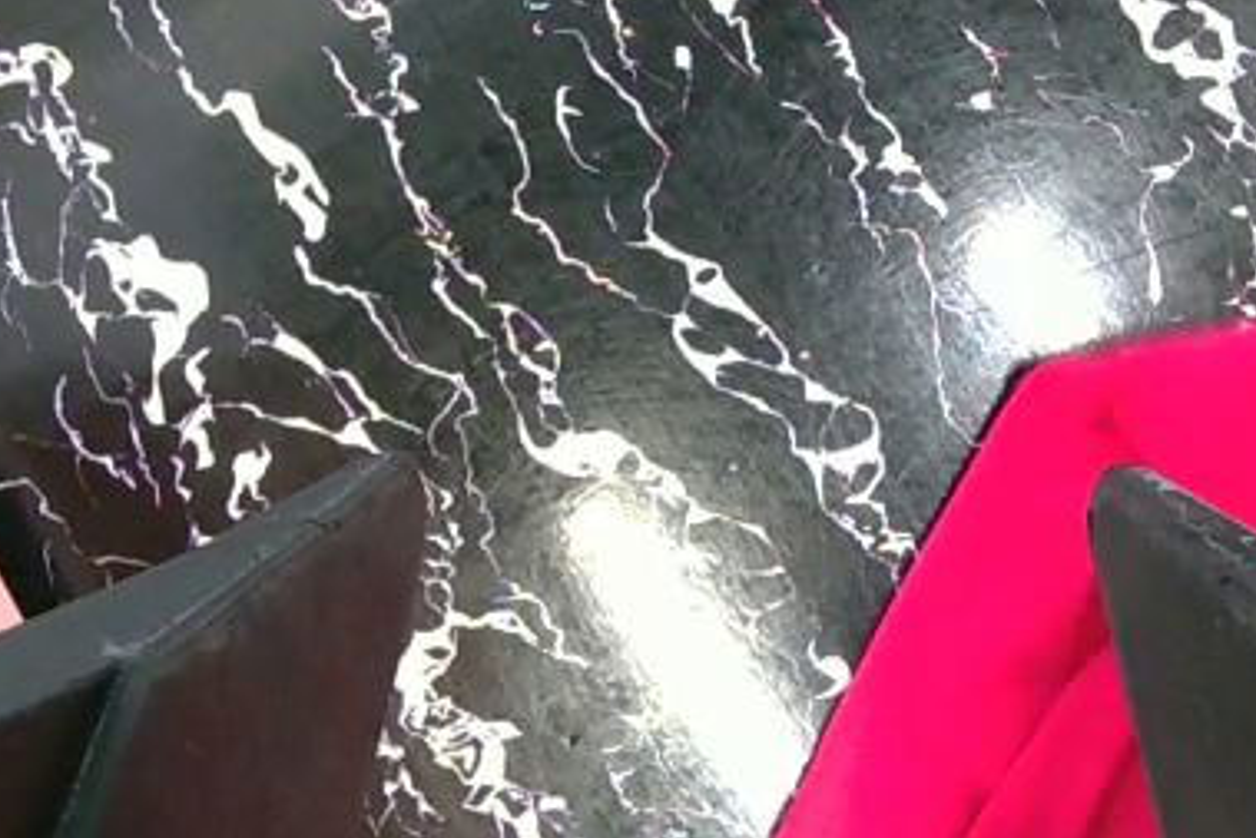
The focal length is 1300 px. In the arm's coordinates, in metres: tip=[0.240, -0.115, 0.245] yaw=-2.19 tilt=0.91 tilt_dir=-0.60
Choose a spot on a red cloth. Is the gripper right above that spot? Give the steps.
Red cloth: pixel (972, 776)
Spot straight below the gripper: (782, 420)
Gap right in the picture: about 0.057 m
Gap up in the picture: about -0.103 m
Picture right, in the arm's axes = (cos(yaw), sin(yaw)) = (cos(-2.19), sin(-2.19)) = (-0.580, -0.814)
Picture up, in the arm's axes = (-sin(yaw), cos(yaw)) = (0.814, -0.580)
Move = gap right * picture right + gap up * picture up = 0.057 * (-0.580, -0.814) + (-0.103) * (0.814, -0.580) = (-0.117, 0.013) m
Target = tip + move = (0.240, -0.115) + (-0.117, 0.013) = (0.123, -0.102) m
Distance to move = sqrt((-0.117)^2 + 0.013^2) = 0.118 m
Lined up (within 0.02 m)? 0.118 >= 0.02, so no
